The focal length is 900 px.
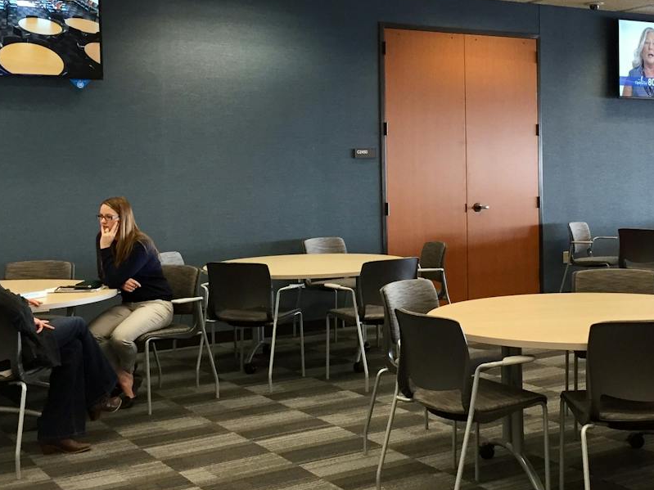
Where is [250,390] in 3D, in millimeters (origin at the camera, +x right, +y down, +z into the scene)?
(-495, 958, 6090)

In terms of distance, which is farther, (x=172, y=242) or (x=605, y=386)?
(x=172, y=242)

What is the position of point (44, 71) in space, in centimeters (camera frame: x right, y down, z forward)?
(-213, -132, 699)

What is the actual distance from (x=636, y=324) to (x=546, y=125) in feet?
21.2

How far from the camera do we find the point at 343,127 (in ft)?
27.0

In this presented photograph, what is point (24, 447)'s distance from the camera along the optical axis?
500cm

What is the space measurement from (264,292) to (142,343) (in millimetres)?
1308

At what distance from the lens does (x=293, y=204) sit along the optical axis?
26.4 ft

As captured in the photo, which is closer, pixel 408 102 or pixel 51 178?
pixel 51 178

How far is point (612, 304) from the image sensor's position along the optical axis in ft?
13.7

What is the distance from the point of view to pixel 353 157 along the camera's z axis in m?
8.30

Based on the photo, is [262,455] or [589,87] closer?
[262,455]

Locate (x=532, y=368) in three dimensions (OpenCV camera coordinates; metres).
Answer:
(1.49, 0.90, 6.51)

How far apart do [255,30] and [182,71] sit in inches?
29.5

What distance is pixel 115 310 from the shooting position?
5719 mm

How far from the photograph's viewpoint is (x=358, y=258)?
690cm

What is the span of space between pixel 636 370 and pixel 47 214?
5.19 m

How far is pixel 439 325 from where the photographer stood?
11.2 feet

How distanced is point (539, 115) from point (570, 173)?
0.74 metres

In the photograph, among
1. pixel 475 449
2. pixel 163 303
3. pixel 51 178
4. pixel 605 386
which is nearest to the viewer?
pixel 605 386

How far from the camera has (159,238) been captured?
756 centimetres

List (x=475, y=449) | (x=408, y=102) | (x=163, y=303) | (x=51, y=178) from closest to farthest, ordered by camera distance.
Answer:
(x=475, y=449)
(x=163, y=303)
(x=51, y=178)
(x=408, y=102)

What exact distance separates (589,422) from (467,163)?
580 centimetres
